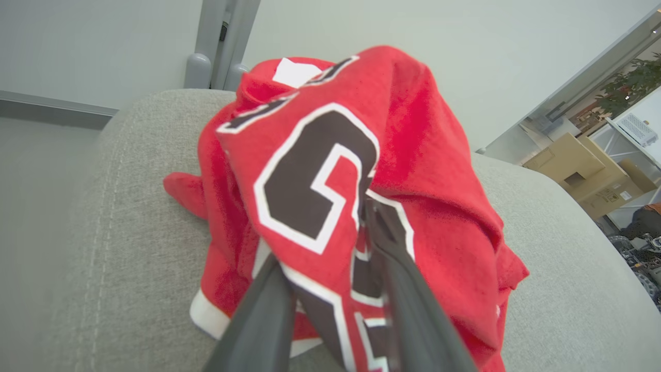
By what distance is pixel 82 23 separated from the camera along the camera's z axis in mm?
350

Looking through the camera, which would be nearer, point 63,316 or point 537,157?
point 63,316

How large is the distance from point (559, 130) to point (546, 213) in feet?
12.89

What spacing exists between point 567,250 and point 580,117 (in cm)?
411.3

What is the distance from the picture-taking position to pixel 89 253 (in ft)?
0.45

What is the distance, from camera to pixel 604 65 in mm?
2862

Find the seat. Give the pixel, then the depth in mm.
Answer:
[129,232], 140 mm

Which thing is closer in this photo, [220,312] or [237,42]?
[220,312]

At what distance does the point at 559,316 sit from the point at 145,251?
0.36 metres

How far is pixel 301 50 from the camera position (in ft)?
1.60

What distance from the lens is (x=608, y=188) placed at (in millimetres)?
1771

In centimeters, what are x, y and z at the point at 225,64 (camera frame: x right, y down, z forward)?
(-19.2, -22.4, 46.5)

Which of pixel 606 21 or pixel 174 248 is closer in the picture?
pixel 174 248

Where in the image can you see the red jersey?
[310, 170]

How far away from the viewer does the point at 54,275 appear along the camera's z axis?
0.463 feet

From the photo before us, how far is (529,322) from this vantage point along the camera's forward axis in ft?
0.71

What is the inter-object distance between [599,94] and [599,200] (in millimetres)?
2160

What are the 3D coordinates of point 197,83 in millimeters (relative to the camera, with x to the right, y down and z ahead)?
(-245, -188, 463)

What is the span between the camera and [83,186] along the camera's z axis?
0.560 feet
